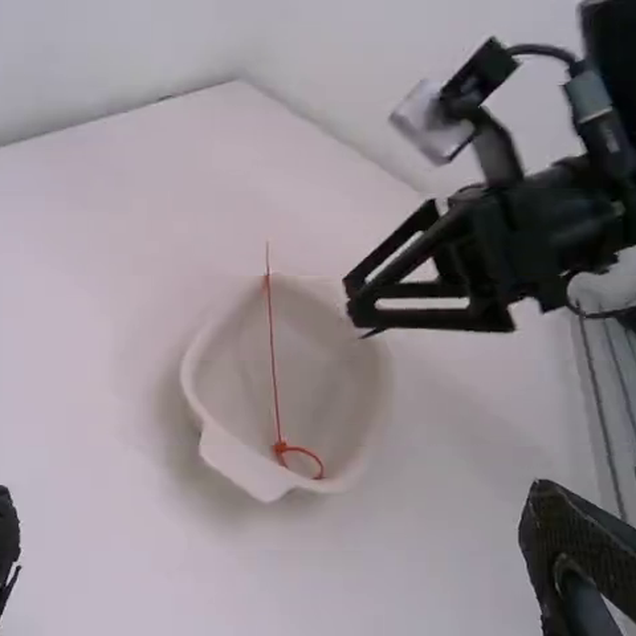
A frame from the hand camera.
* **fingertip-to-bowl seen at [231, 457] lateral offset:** left 2.2 cm
